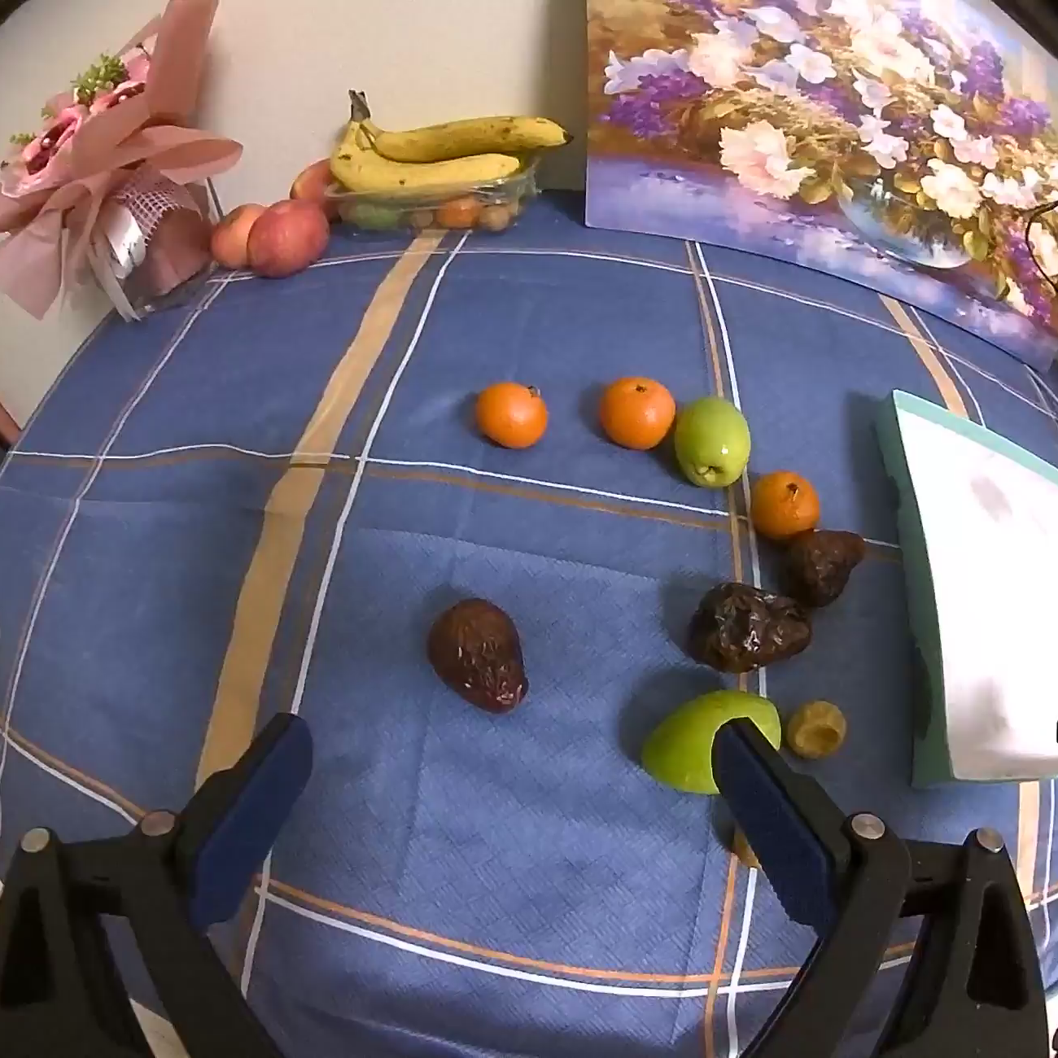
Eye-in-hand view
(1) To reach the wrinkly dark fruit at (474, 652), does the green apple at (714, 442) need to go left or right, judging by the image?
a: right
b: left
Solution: b: left
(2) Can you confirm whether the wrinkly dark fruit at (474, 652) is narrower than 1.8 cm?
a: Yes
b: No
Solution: b: No
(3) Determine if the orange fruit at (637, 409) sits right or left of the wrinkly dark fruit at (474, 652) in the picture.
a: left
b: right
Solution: b: right
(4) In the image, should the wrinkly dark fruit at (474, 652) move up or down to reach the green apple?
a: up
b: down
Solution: a: up
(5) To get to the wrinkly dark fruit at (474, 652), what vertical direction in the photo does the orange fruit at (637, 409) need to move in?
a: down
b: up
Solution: a: down
